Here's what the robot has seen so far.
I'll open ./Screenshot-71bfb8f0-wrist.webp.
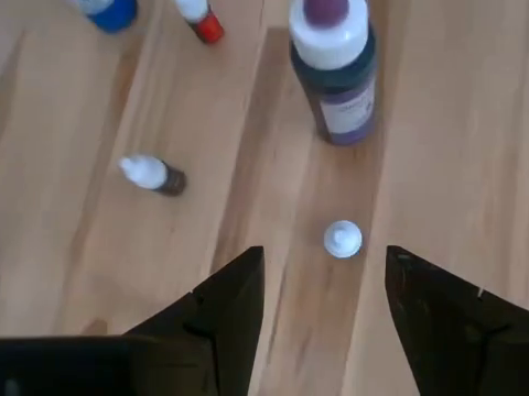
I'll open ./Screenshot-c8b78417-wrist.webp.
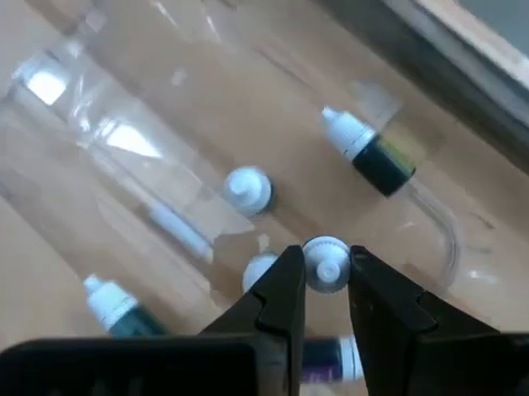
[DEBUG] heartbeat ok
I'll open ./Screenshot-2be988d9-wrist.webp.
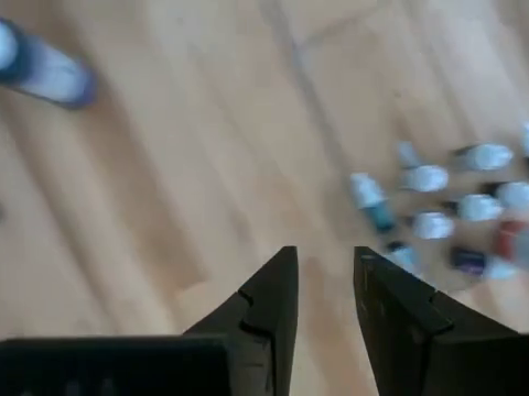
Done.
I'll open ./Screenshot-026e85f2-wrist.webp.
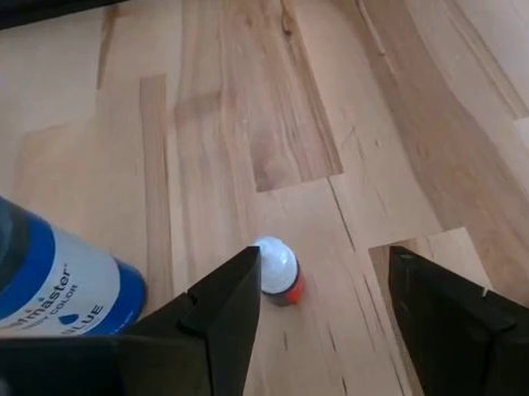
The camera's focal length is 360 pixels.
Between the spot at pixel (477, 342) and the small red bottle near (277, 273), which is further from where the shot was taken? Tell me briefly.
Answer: Looks like the small red bottle near (277, 273).
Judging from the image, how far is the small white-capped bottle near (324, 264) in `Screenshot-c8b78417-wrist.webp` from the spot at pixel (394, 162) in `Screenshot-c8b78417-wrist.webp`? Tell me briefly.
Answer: approx 7.3cm
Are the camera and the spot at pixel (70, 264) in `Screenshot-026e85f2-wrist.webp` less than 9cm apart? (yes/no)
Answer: No.
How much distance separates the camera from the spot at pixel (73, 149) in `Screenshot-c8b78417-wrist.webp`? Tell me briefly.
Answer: The depth is 18.8cm.
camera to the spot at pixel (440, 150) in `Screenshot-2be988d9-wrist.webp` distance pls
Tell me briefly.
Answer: Maybe 26.5cm.
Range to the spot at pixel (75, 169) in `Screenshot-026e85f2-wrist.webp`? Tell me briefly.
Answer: The spot at pixel (75, 169) in `Screenshot-026e85f2-wrist.webp` sits about 20.4cm away.
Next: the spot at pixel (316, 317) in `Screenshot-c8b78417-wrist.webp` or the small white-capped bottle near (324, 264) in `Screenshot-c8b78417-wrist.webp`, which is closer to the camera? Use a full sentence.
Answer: The small white-capped bottle near (324, 264) in `Screenshot-c8b78417-wrist.webp` is nearer the lens.
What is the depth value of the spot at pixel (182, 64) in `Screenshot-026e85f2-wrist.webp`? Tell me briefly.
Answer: Around 22.7cm.
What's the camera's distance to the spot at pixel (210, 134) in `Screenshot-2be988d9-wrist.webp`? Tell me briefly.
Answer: Estimated at 27.5cm.
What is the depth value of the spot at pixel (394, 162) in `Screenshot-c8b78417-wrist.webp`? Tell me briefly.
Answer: It's 14.9cm away.
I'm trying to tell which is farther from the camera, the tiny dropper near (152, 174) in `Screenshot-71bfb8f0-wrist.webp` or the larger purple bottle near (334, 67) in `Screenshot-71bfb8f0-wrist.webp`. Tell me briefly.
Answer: The tiny dropper, I'd say.
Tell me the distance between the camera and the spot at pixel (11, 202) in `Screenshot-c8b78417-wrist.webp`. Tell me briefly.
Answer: Looks like 19.1cm.
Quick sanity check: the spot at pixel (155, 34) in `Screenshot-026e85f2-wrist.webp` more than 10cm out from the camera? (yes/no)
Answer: Yes.
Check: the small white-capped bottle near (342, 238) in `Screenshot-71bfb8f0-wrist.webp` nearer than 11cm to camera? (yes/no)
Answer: No.
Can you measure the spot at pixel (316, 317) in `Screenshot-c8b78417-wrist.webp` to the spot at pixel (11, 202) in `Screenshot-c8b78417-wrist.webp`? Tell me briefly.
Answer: It comes to 16.4cm.
